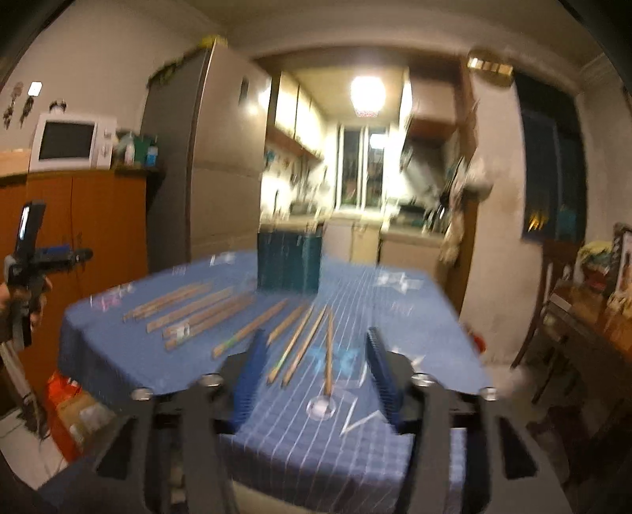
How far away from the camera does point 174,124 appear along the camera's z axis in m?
0.915

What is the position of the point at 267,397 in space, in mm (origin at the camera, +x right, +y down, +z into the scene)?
(-48, 130, 219)

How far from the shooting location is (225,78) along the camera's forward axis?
89.1 cm

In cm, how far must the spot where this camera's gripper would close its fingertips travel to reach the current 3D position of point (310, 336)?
23.1

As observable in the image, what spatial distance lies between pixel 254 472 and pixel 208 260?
29.61 inches

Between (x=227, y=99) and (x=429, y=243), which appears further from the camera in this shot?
(x=429, y=243)

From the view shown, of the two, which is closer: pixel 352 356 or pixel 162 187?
pixel 352 356

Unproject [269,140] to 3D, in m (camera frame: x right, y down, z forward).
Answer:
(-0.505, -1.423, 2.397)

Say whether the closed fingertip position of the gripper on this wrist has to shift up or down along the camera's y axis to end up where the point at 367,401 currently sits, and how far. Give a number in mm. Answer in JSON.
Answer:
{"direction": "down", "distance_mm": 98}

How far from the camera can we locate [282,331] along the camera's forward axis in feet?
1.190

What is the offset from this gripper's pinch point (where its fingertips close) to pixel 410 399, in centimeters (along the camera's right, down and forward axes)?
(3.1, 0.8, -6.0)

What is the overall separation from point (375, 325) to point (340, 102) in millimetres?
3115

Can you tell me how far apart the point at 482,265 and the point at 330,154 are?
2872 millimetres

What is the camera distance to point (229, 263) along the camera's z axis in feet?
2.583

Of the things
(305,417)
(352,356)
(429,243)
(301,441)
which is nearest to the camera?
(301,441)

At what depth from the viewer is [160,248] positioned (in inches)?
42.80

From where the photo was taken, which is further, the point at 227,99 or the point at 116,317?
the point at 227,99

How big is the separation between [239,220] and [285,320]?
3.315ft

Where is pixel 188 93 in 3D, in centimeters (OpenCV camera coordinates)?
(-62.9, -87.2, 85.1)

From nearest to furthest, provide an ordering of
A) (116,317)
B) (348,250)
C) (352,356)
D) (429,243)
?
1. (352,356)
2. (116,317)
3. (429,243)
4. (348,250)

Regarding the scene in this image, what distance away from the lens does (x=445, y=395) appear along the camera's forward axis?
6.5cm

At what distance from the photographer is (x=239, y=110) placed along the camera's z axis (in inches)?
41.61

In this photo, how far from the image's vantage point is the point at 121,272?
0.849 metres

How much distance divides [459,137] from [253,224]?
1512 mm

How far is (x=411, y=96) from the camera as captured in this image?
1.354m

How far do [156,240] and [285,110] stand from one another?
5.661 ft

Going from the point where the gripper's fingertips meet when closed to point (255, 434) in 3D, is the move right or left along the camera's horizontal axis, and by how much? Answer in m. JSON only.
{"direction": "left", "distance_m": 0.052}
